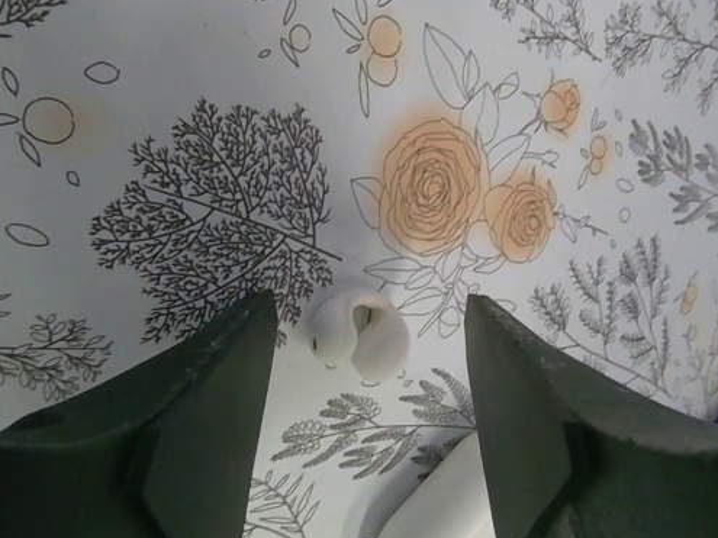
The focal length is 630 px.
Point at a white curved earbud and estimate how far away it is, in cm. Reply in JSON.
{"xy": [356, 325], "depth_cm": 16.7}
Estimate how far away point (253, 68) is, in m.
0.141
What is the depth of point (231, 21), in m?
0.136
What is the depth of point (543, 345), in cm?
10.6
